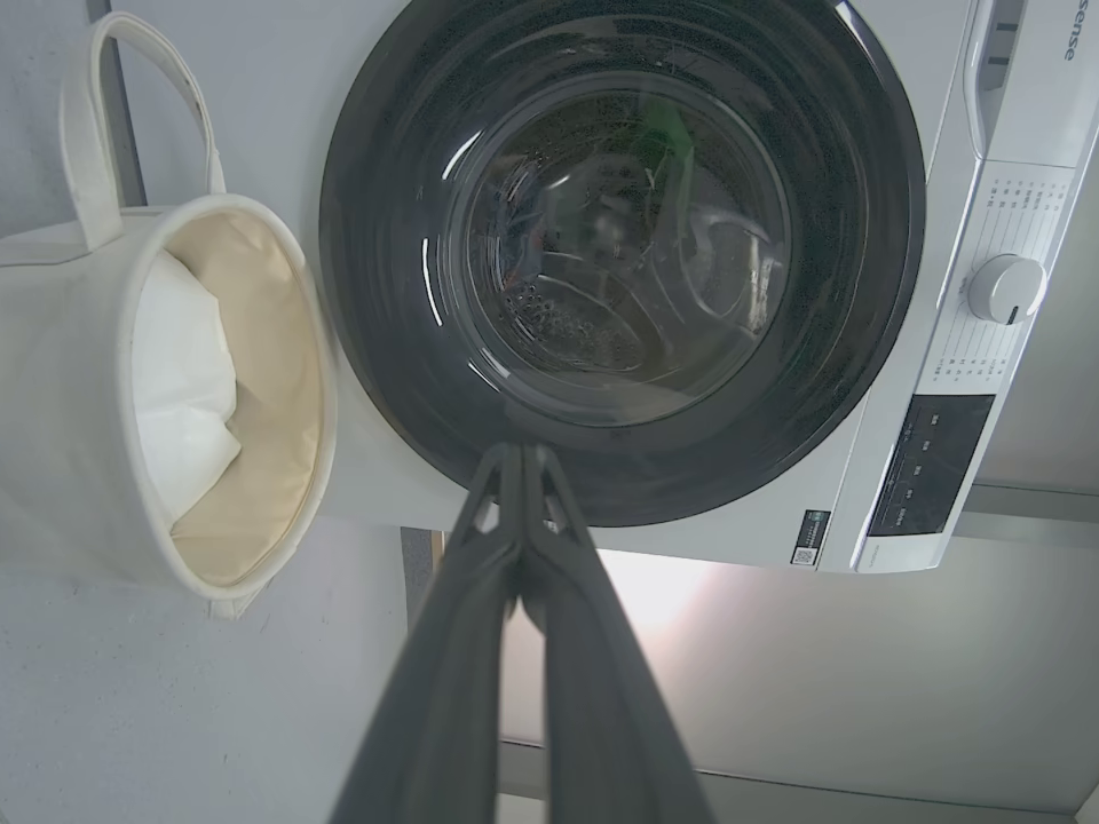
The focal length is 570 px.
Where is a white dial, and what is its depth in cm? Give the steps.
Location: (1003, 287)
Opposite edges: (970, 278), (1039, 299)
Size in pixels = sqrt((1039 - 970)**2 + (299 - 278)**2) = 72 px
True size ~ 5.5 cm
Distance = focal length * true size / size in pixels = 570 * 5.5 / 72 = 43.5 cm
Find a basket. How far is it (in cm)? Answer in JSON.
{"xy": [13, 389], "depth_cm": 31.9}
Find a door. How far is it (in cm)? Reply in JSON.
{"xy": [618, 252], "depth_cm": 50.8}
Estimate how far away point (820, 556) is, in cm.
55.9
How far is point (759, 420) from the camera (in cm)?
49.1
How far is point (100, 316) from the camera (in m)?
0.31
